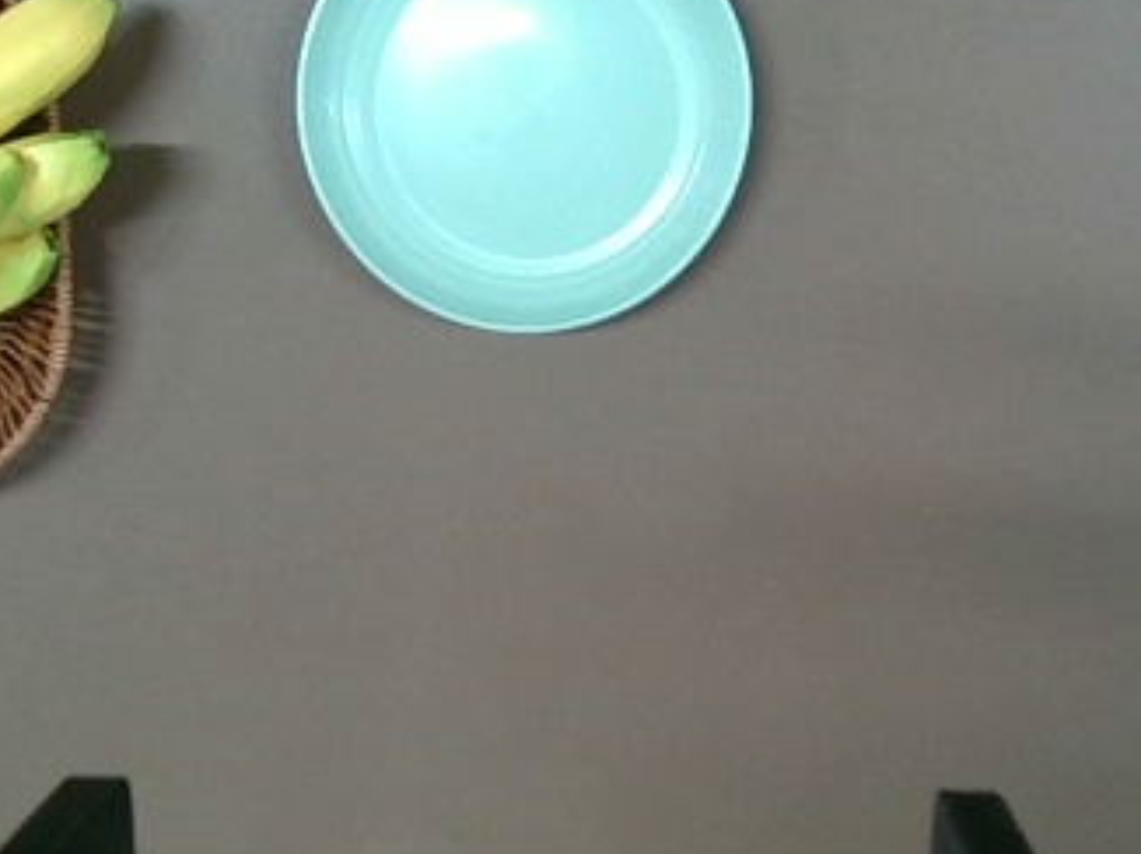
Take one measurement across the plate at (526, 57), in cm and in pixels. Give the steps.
Real span ≈ 19.6 cm
Opposite edges: (299, 99), (750, 99)
Apparent span = 750 - 299 = 451 px
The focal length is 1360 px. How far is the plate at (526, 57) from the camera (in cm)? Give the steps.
Distance = focal length · real span / apparent span = 1360 · 19.6 / 451 = 59.1 cm
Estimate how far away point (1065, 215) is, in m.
0.611
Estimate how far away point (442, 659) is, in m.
0.663
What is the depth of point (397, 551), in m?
0.654
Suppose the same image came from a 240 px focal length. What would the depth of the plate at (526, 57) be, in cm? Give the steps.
Distance = focal length · real span / apparent span = 240 · 19.6 / 451 = 10.4 cm
